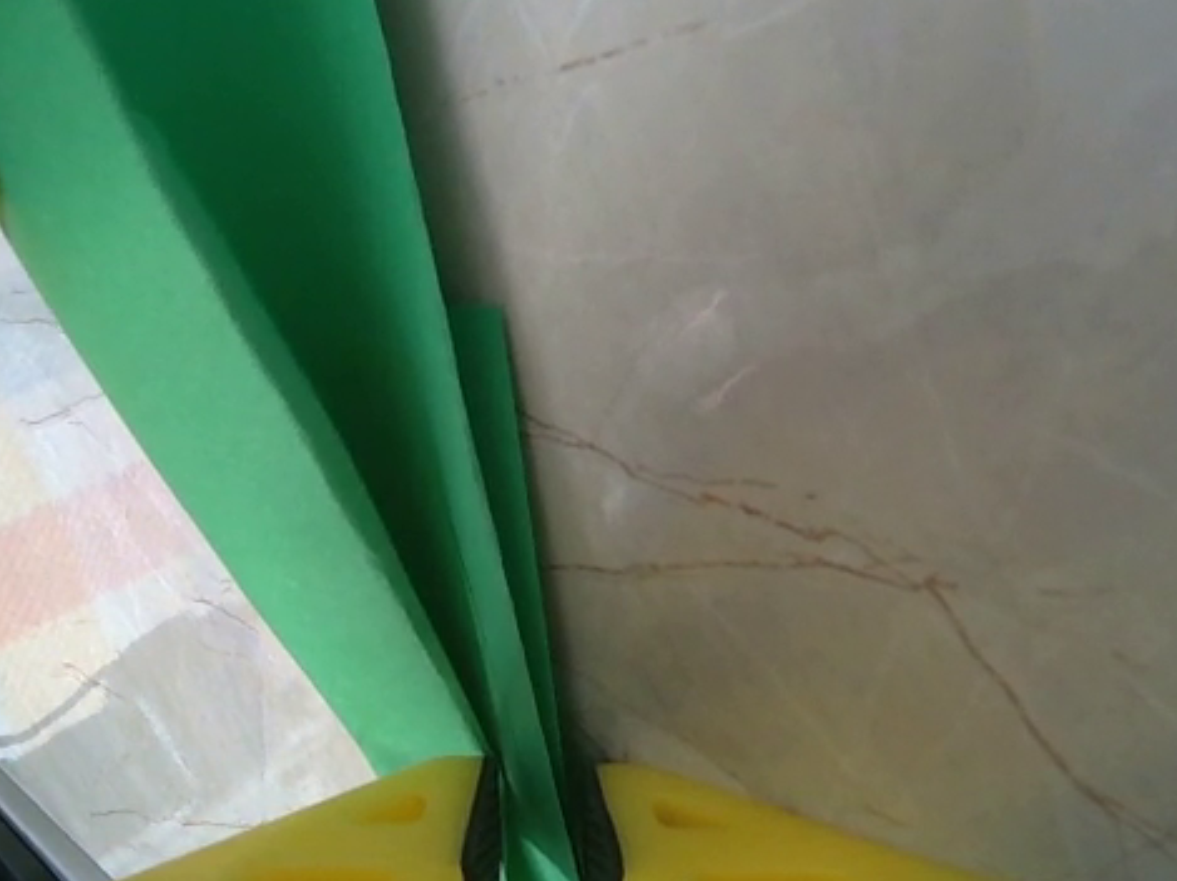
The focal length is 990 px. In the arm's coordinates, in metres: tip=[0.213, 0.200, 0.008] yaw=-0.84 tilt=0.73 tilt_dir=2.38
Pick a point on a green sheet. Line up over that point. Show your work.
Green sheet: at (136, 3)
Going straight down, the gripper lands at: (546, 804)
Error right in the image ≈ -0.020 m
Error up in the image ≈ 0.069 m
Image right, in the arm's axes = (cos(yaw), sin(yaw)) = (cos(-0.84), sin(-0.84)) = (0.667, -0.745)
Image up, in the arm's axes = (-sin(yaw), cos(yaw)) = (0.745, 0.667)
Move = error right · image right + error up · image up = -0.020 · (0.667, -0.745) + 0.069 · (0.745, 0.667) = (0.038, 0.061) m
Target = tip + move = (0.213, 0.200) + (0.038, 0.061) = (0.251, 0.261) m
Length of the move = √(0.038² + 0.061²) = 0.072 m
Lined up to begin with (within 0.02 m)? 0.072 ≥ 0.02, so no
